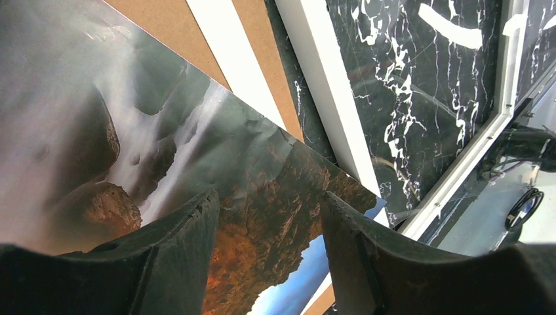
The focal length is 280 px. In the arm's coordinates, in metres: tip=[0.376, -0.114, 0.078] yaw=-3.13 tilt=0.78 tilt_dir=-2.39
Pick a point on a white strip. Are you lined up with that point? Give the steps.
White strip: pixel (215, 13)
Spot straight below the gripper: (219, 160)
Offset right in the picture ≈ 0.003 m
Offset up in the picture ≈ 0.089 m
Picture right, in the arm's axes = (cos(yaw), sin(yaw)) = (cos(-3.13), sin(-3.13)) = (-1.000, -0.012)
Picture up, in the arm's axes = (-sin(yaw), cos(yaw)) = (0.012, -1.000)
Move = offset right × picture right + offset up × picture up = 0.003 × (-1.000, -0.012) + 0.089 × (0.012, -1.000) = (-0.002, -0.089) m
Goal = tip + move = (0.376, -0.114) + (-0.002, -0.089) = (0.374, -0.203) m
Length of the move = √((-0.002)² + (-0.089)²) = 0.089 m
Lined up (within 0.02 m)? 0.089 ≥ 0.02, so no
